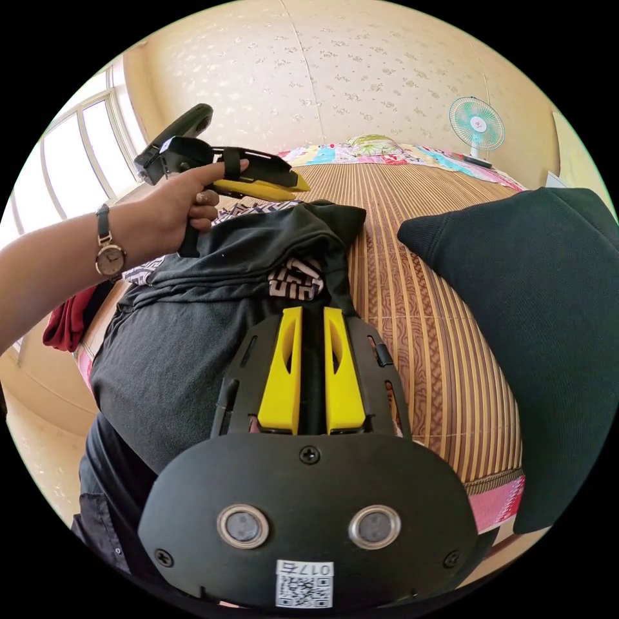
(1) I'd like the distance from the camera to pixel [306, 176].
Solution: Pixel [306, 176] sits about 56.3 cm away.
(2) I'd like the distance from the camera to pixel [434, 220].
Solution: Pixel [434, 220] sits about 17.0 cm away.
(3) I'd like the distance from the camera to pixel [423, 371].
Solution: Pixel [423, 371] sits about 14.1 cm away.
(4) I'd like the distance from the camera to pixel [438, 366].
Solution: Pixel [438, 366] sits about 13.9 cm away.
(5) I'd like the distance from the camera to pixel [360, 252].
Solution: Pixel [360, 252] sits about 25.1 cm away.
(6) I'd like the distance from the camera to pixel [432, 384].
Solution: Pixel [432, 384] sits about 13.1 cm away.
